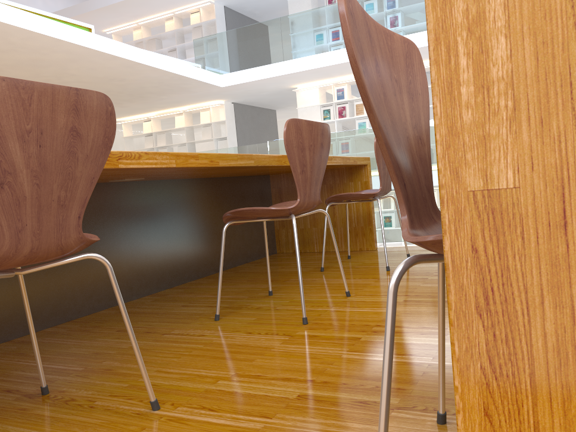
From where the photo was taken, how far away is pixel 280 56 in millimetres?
9004

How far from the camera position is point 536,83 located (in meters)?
0.25

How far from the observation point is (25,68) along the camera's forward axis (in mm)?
7815

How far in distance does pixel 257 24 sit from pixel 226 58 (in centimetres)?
81

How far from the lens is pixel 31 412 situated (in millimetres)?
1228

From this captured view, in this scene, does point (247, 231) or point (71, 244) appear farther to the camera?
point (247, 231)

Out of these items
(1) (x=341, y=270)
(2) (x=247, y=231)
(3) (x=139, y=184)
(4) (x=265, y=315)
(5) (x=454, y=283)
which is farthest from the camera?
(2) (x=247, y=231)

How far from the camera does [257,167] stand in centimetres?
228

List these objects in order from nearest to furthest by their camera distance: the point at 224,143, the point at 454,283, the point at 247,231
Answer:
the point at 454,283 → the point at 247,231 → the point at 224,143

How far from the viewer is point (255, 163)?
213cm

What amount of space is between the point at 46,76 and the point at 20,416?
817cm

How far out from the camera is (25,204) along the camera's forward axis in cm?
94

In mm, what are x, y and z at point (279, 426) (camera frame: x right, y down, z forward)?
(-17, 411, 1029)

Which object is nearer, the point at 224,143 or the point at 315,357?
the point at 315,357

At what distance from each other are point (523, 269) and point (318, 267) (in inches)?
106

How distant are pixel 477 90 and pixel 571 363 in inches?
5.5

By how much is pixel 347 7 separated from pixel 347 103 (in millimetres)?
9510

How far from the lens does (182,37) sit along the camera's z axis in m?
11.5

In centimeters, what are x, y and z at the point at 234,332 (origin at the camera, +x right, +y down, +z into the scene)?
(-18, 39, 175)

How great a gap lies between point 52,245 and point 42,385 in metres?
0.51

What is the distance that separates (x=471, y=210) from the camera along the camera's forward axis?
10.5 inches

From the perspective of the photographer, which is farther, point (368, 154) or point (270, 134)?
point (270, 134)

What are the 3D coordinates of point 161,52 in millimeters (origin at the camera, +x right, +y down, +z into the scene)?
(-2765, -3587, 11609)
